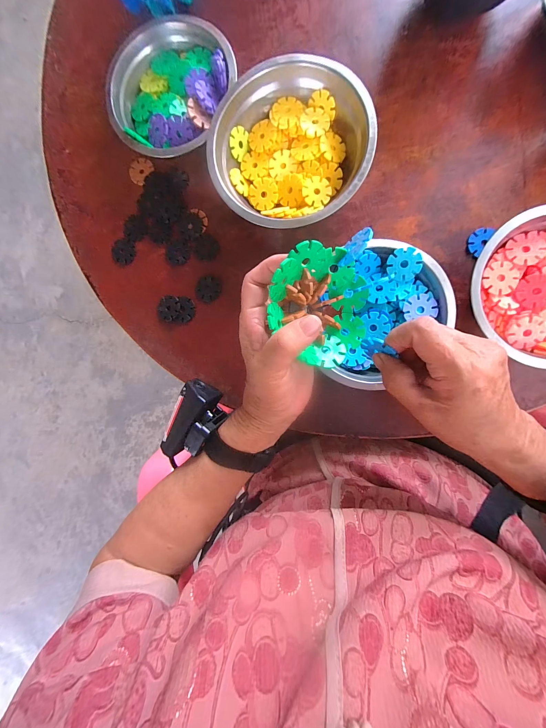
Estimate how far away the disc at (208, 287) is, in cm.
32.8
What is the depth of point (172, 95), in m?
0.284
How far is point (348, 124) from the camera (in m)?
0.268
